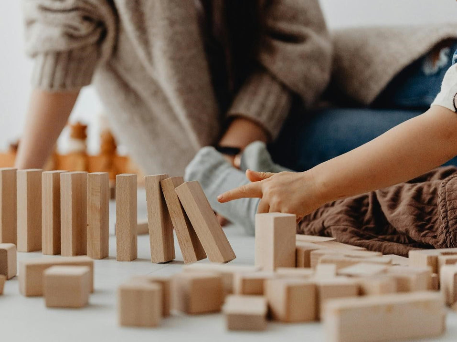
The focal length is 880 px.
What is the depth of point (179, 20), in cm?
174.6
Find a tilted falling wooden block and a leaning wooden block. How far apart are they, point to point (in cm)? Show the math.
Tilted falling wooden block: at (158, 221), depth ≈ 117.5 cm
Leaning wooden block: at (205, 222), depth ≈ 114.3 cm
Difference across the image ≈ 6.1 cm
Depth difference = 117.5 − 114.3 = 3.2 cm
Distance = √(difference across the image² + depth difference²) = √(6.1² + 3.2²) = 6.9 cm
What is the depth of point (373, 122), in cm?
169.2
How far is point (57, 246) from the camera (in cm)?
124.6
